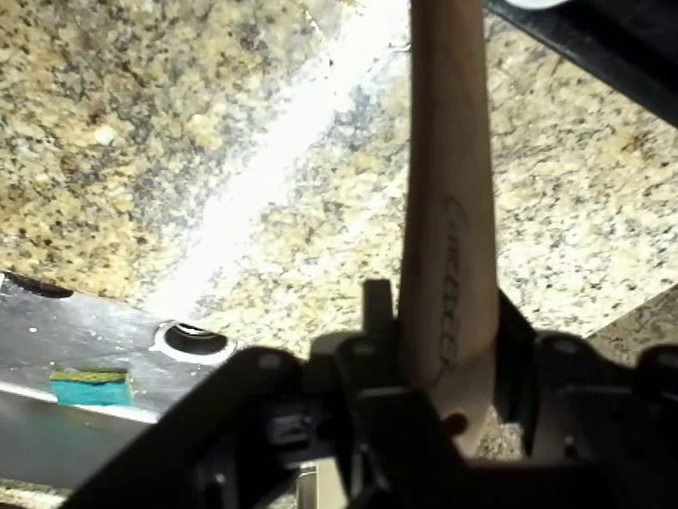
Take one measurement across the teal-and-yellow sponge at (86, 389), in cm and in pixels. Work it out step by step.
True size ≈ 12.0 cm
Edges: (52, 389), (130, 389)
Size in the image = 130 − 52 = 78 px
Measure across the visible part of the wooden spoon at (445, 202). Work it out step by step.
True size ≈ 1.9 cm
Edges: (407, 202), (493, 202)
Size in the image = 493 − 407 = 86 px
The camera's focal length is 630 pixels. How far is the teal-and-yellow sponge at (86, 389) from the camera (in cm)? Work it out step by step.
Depth = focal length × true size ÷ size in the image = 630 × 12.0 ÷ 78 = 96.9 cm
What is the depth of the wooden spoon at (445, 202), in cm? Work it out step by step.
Depth = focal length × true size ÷ size in the image = 630 × 1.9 ÷ 86 = 13.9 cm
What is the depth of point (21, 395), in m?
1.006
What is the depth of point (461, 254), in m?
0.139
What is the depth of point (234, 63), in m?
0.378
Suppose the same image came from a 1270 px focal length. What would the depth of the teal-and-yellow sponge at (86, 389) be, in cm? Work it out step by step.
Depth = focal length × true size ÷ size in the image = 1270 × 12.0 ÷ 78 = 195.4 cm
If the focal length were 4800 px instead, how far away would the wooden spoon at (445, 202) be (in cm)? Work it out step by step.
Depth = focal length × true size ÷ size in the image = 4800 × 1.9 ÷ 86 = 106.0 cm
